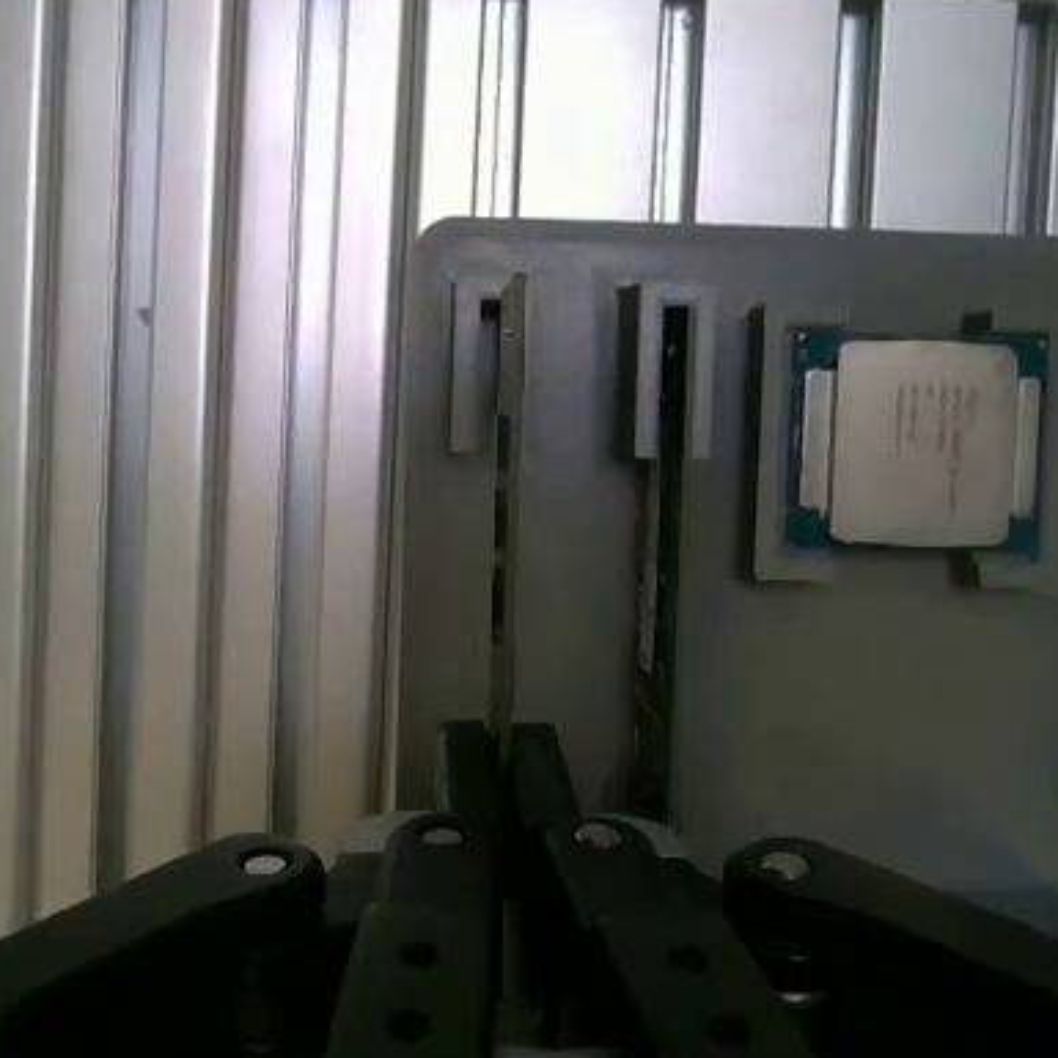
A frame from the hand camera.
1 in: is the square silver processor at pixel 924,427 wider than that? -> Yes
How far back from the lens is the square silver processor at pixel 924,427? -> Estimated at 8.7 in.
